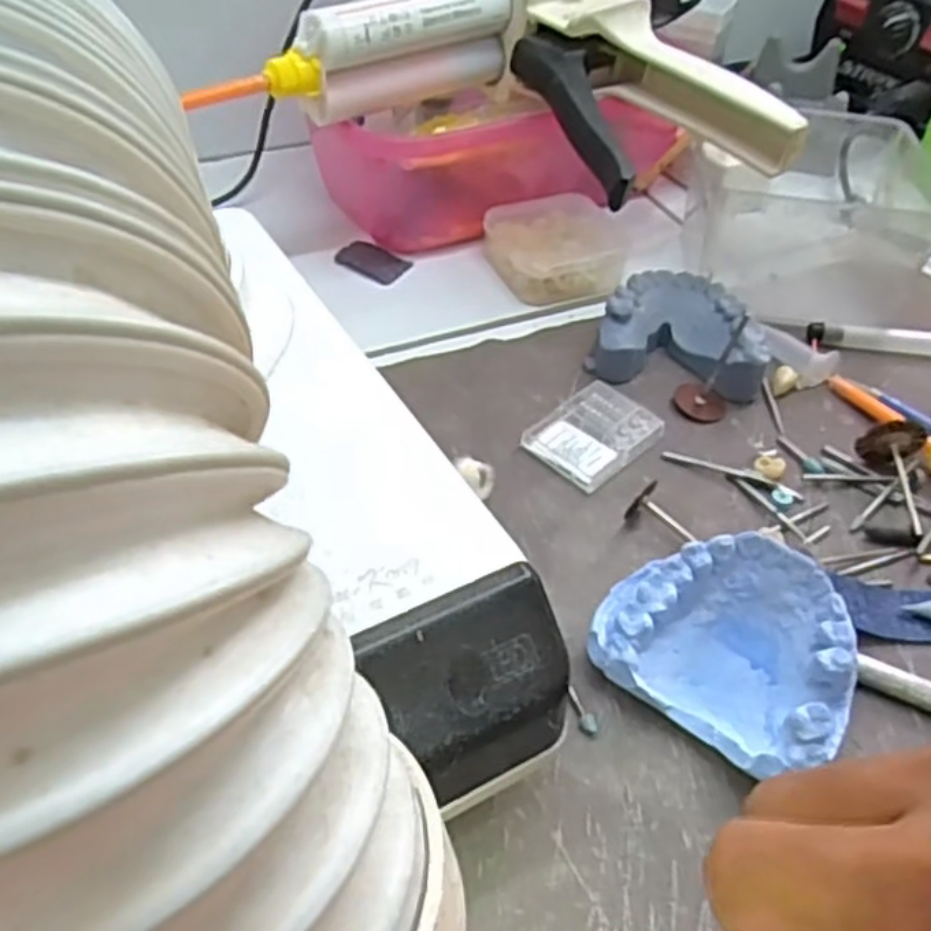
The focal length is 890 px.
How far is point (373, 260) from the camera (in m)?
0.412
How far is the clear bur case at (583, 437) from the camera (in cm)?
33.0
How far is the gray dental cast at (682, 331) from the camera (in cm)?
36.3
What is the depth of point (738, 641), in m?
0.231
